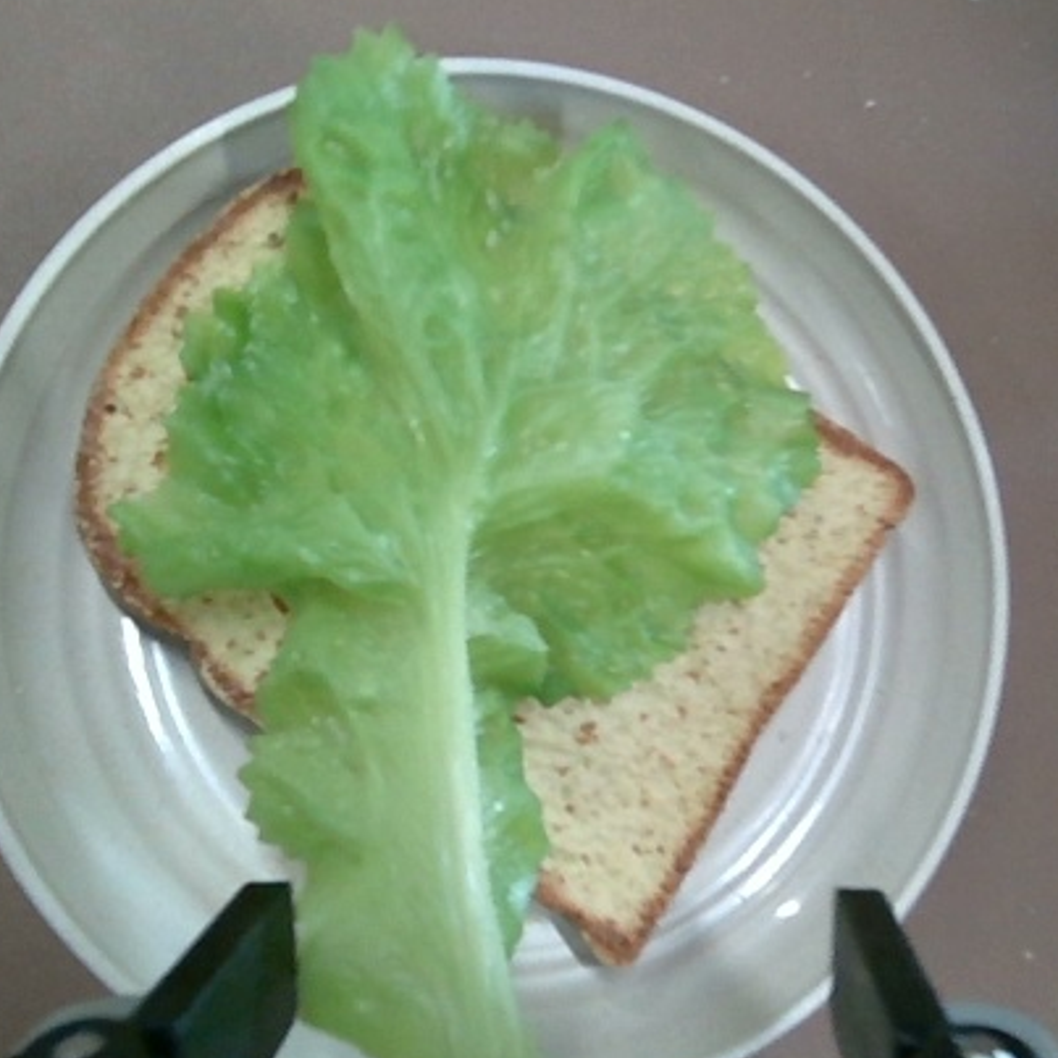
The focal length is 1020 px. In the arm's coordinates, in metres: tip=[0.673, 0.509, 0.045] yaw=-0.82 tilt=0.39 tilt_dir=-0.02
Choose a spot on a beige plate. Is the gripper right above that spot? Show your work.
Beige plate: at (896, 786)
Going straight down, the gripper lands at: (541, 893)
Error right in the image ≈ 0.076 m
Error up in the image ≈ 0.017 m
Image right, in the arm's axes = (cos(yaw), sin(yaw)) = (cos(-0.82), sin(-0.82)) = (0.682, -0.731)
Image up, in the arm's axes = (-sin(yaw), cos(yaw)) = (0.731, 0.682)
Move = error right × image right + error up × image up = 0.076 × (0.682, -0.731) + 0.017 × (0.731, 0.682) = (0.064, -0.044) m
Goal = tip + move = (0.673, 0.509) + (0.064, -0.044) = (0.737, 0.465) m
Distance to move = √(0.064² + (-0.044)²) = 0.078 m
Lined up (within 0.02 m)? 0.078 ≥ 0.02, so no
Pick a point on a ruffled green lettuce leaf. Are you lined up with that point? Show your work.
Ruffled green lettuce leaf: at (479, 442)
Going straight down, the gripper lands at: (541, 893)
Error right in the image ≈ -0.016 m
Error up in the image ≈ 0.078 m
Image right, in the arm's axes = (cos(yaw), sin(yaw)) = (cos(-0.82), sin(-0.82)) = (0.682, -0.731)
Image up, in the arm's axes = (-sin(yaw), cos(yaw)) = (0.731, 0.682)
Move = error right × image right + error up × image up = -0.016 × (0.682, -0.731) + 0.078 × (0.731, 0.682) = (0.046, 0.065) m
Goal = tip + move = (0.673, 0.509) + (0.046, 0.065) = (0.719, 0.574) m
Distance to move = √(0.046² + 0.065²) = 0.080 m
Lined up (within 0.02 m)? 0.080 ≥ 0.02, so no
